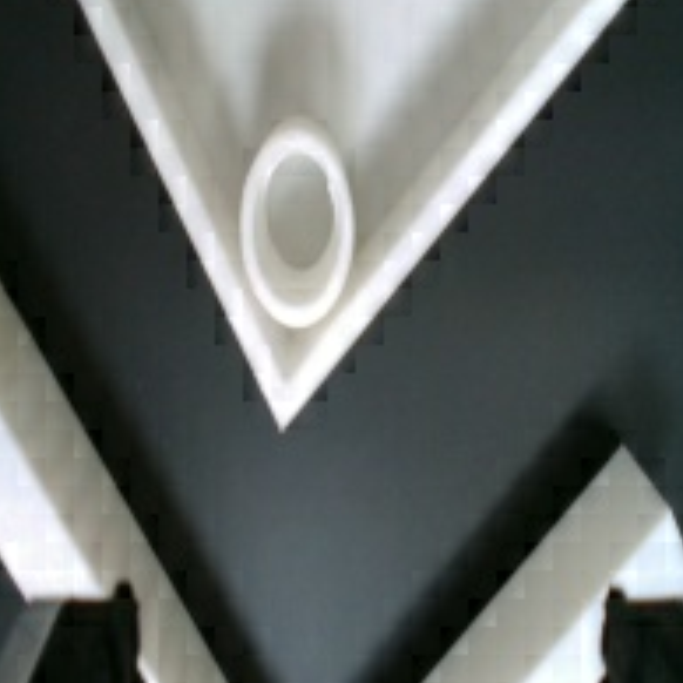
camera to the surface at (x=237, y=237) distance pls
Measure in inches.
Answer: 7.0
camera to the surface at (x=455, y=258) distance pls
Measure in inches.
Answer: 7.5
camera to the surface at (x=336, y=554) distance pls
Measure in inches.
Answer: 8.2
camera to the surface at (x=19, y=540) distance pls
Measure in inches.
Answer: 6.8
